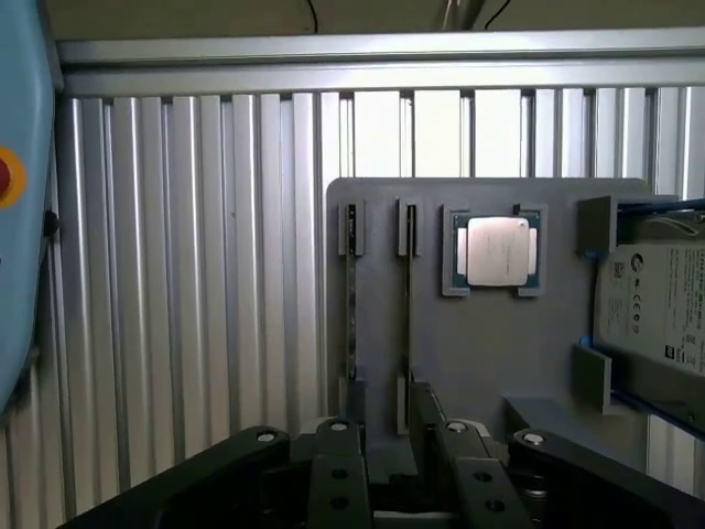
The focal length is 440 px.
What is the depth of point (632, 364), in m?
0.237
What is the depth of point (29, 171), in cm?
25.1
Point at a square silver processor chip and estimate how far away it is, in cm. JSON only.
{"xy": [498, 259], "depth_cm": 26.6}
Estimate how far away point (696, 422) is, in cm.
19.4
